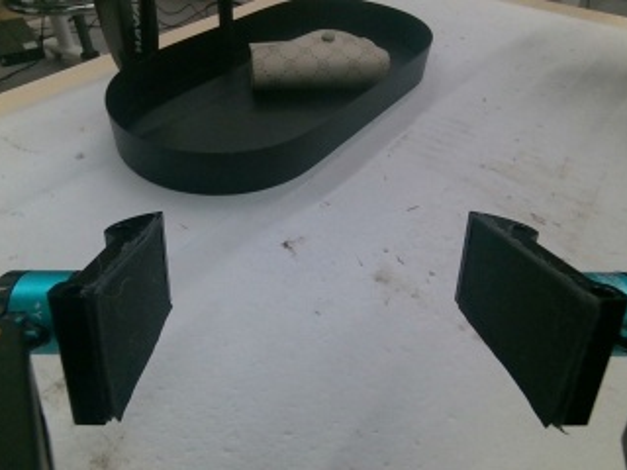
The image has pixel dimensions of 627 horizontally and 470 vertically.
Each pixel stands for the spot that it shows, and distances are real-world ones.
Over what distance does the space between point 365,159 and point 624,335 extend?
0.718 ft

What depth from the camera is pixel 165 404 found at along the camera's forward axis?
0.16 meters

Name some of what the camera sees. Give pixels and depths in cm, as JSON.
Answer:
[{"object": "tray", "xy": [185, 171], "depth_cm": 23.6}, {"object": "pouch", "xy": [316, 63], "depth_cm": 32.6}]

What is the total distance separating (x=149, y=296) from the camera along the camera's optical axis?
3.50 inches

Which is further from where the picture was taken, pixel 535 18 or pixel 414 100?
pixel 535 18

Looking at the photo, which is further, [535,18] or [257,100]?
[535,18]

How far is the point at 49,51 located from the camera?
66.11 inches

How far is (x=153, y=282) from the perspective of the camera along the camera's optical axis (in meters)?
0.09

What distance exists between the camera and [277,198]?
25.1 centimetres

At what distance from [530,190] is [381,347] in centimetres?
15.6

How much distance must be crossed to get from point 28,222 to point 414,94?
29.6cm

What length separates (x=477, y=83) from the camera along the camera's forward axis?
14.99 inches

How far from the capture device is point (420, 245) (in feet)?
0.76

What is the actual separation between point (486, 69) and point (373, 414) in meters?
0.35

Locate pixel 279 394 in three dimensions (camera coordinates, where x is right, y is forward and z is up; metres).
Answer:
(-0.014, 0.168, -0.063)

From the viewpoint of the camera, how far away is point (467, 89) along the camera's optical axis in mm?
371

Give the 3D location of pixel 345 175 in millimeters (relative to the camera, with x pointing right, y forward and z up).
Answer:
(20, 273, 38)

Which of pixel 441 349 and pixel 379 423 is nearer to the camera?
pixel 379 423
